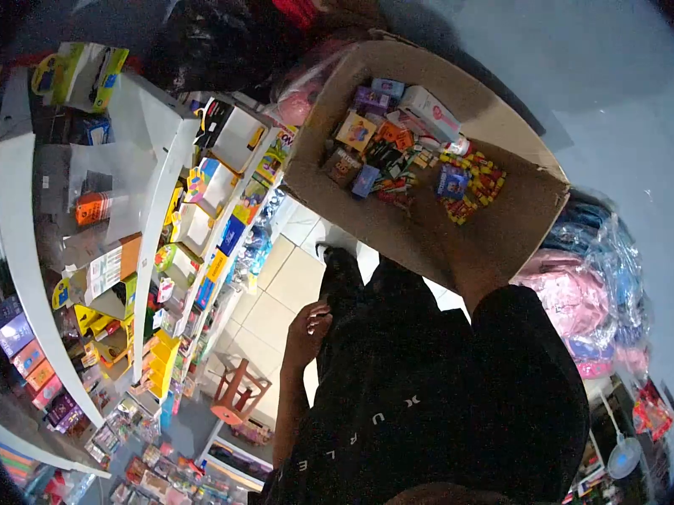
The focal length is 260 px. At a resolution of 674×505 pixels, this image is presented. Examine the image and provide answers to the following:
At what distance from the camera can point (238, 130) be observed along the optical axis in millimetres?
534

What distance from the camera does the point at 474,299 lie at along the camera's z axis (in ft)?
1.303

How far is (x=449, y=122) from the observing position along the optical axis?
0.528 meters

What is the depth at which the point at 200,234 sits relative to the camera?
67.9cm

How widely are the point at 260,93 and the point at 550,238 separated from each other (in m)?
0.995

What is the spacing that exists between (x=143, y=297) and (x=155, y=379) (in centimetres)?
105.0

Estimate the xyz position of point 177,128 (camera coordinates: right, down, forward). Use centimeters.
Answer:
(-21.2, -16.5, 26.8)

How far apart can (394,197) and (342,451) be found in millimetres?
663

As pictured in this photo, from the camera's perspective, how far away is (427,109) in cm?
49.5

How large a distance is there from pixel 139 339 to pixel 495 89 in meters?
1.045

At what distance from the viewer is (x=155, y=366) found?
3.340 feet

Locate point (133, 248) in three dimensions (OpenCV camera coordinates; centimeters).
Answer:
(-34.6, -0.9, 34.0)

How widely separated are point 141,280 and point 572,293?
1.018 m

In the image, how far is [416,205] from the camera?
703 millimetres

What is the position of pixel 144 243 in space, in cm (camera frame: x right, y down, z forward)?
(-33.5, -1.7, 36.2)

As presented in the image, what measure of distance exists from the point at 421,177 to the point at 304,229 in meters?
0.813

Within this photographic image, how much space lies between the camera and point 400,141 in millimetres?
617

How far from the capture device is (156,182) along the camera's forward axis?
30.3 cm
